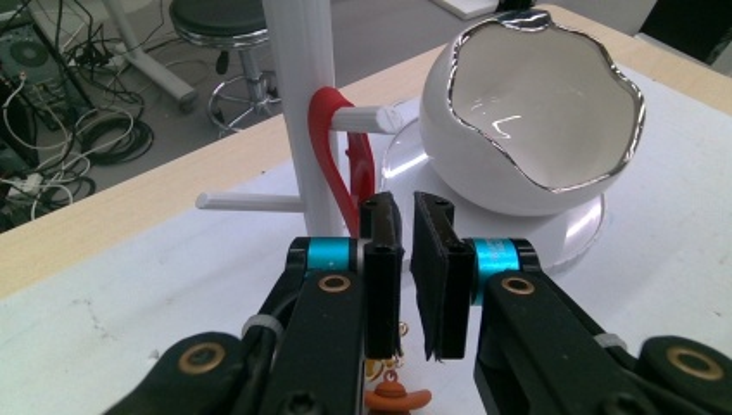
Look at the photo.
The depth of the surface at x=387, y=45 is 1662 mm.
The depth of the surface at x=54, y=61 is 1189 mm.
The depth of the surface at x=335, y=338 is 57 mm.
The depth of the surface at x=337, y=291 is 68 mm.
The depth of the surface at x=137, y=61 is 1485 mm.
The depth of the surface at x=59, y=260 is 271 mm.
